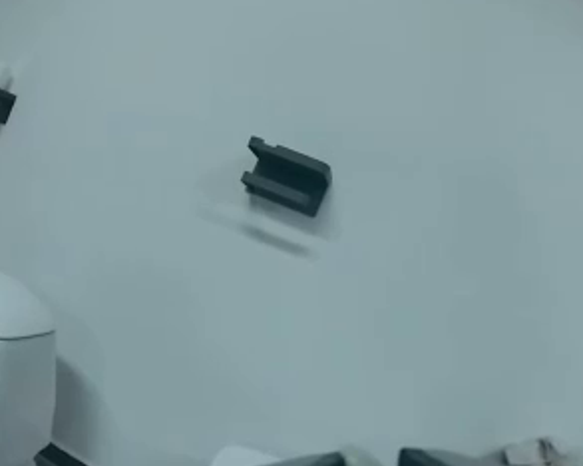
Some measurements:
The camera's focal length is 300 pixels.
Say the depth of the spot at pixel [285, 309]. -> Around 67.2 centimeters.
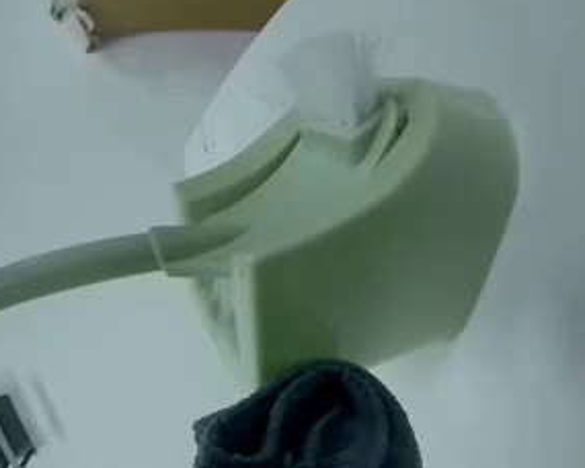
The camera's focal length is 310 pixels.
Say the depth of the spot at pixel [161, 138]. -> Around 66.8 centimeters.
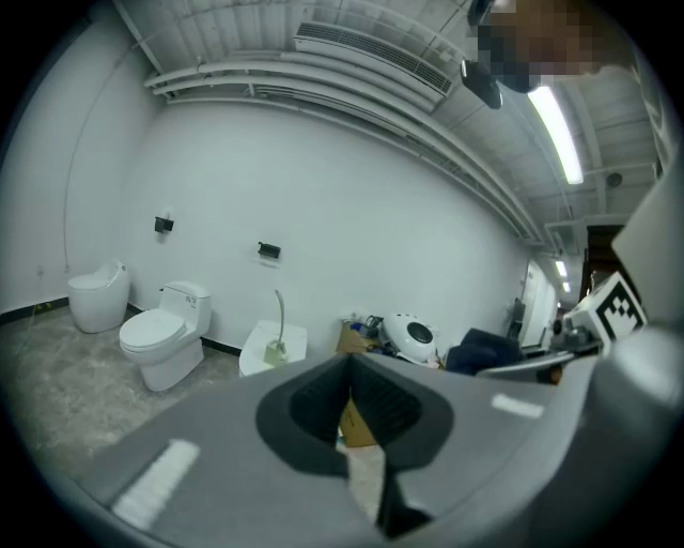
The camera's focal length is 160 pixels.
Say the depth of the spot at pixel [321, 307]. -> Around 147.1 centimeters.
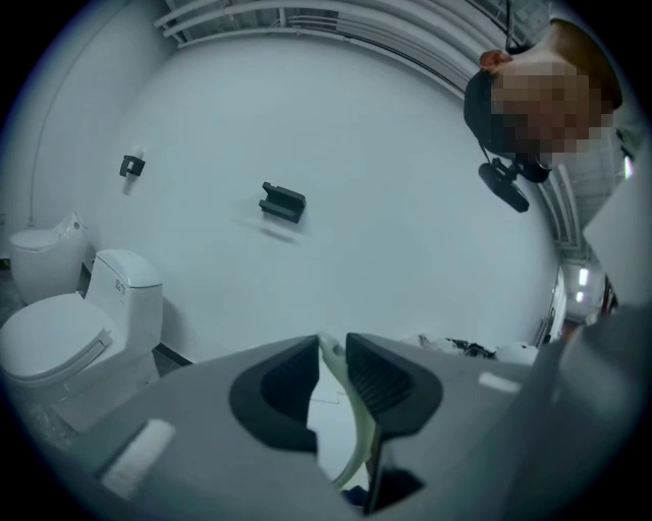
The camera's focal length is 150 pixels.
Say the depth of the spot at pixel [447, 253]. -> Around 70.6 centimeters.
